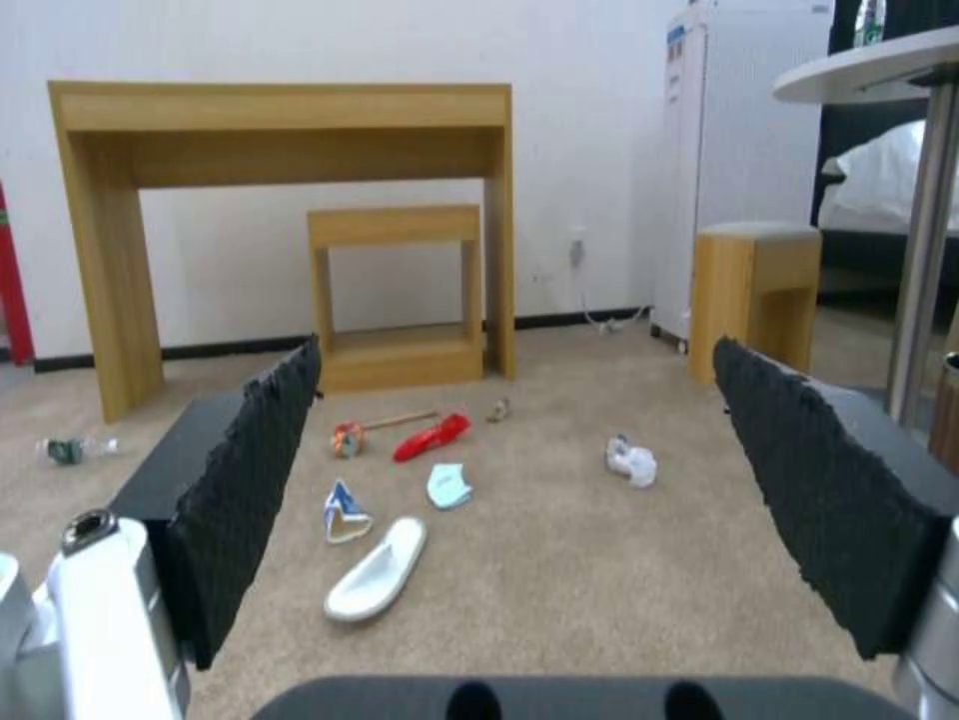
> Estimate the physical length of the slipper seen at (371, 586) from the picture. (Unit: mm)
230
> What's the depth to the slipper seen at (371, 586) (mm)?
810
